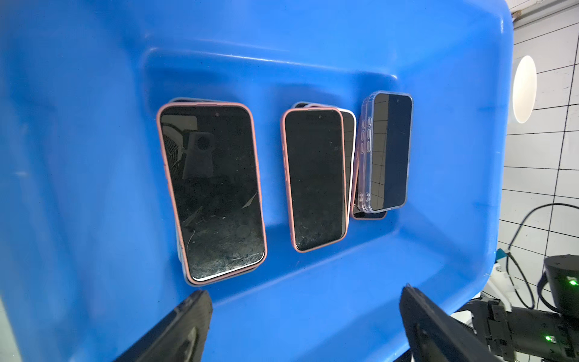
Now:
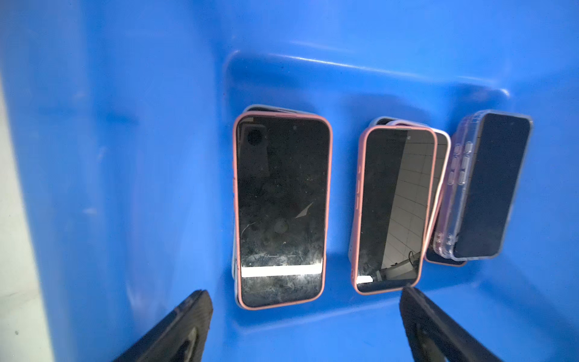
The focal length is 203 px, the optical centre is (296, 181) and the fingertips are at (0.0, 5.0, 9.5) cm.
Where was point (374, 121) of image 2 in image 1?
[293, 106]
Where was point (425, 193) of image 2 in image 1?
[341, 162]
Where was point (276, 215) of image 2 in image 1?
[212, 194]
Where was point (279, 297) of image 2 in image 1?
[227, 268]
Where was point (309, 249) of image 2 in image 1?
[248, 220]
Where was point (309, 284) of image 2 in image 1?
[254, 251]
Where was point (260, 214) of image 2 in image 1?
[196, 195]
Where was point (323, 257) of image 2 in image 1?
[262, 225]
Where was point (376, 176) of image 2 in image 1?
[298, 151]
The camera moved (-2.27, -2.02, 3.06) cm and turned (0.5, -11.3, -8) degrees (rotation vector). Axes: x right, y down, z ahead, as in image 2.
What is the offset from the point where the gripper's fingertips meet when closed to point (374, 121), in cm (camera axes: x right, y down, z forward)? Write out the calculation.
In image 1: (293, 106)
Lens distortion: small
Without the rotation = (293, 106) rotated by (-0.5, 11.3, 8) degrees = (344, 110)
Parallax in x = 344 − 374 = -30 px
Pixels from centre = 344 − 296 = 48 px
Depth = (focal length × move right − pixels from centre × move ahead) / parallax = (203 × (-2.27) − 48 × 3.06) / (-30) = (-460.81 − 146.88) / (-30) = -607.69 / (-30) = 20.3 cm
Right of the camera ≈ 7.7 cm
Down from the camera ≈ -5.6 cm
Offset = (right, down, depth) − fingertips = (7.7, -5.6, 20.3) − (0.0, 5.0, 9.5) = (7.7, -10.6, 10.8) cm
If I closed now, would that point be between the fingertips? no
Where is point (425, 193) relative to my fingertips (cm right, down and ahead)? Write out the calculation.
In image 1: (341, 162)
Lens distortion: small
Without the rotation = (341, 162) rotated by (-0.5, 11.3, 8) degrees = (388, 172)
Parallax in x = 388 − 425 = -37 px
Pixels from centre = 388 − 296 = 92 px
Depth = (focal length × move right − pixels from centre × move ahead) / parallax = (203 × (-2.27) − 92 × 3.06) / (-37) = (-460.81 − 281.52) / (-37) = -742.33 / (-37) = 20.1 cm
Right of the camera = (x − centre x) × depth / focal length = (425 − 296) × 20.1 / 203 = 12.8 cm
Down from the camera = (y − centre y) × depth / focal length = (193 − 181) × 20.1 / 203 = 1.2 cm
Offset = (right, down, depth) − fingertips = (12.8, 1.2, 20.1) − (0.0, 5.0, 9.5) = (12.8, -3.8, 10.6) cm
If I closed now, would that point be between the fingertips? no
